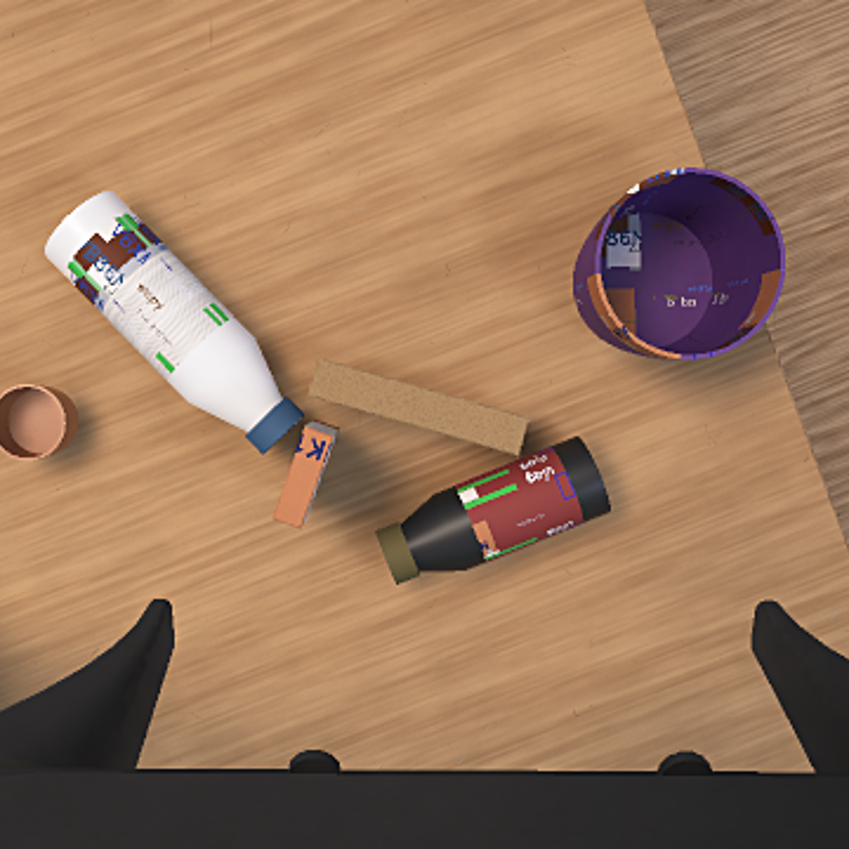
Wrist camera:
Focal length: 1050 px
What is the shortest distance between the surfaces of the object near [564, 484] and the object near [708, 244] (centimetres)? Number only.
5

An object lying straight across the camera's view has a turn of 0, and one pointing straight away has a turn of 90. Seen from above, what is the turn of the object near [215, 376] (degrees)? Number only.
46

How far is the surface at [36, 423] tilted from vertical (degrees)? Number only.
90

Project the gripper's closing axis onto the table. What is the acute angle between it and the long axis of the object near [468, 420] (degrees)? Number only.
16

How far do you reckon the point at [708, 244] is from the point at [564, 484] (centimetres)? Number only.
15

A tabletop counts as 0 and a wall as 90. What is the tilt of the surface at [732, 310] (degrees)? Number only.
86

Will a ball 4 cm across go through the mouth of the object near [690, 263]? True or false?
True

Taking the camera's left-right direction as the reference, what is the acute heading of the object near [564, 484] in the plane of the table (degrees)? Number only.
22

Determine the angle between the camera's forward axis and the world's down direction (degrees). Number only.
4

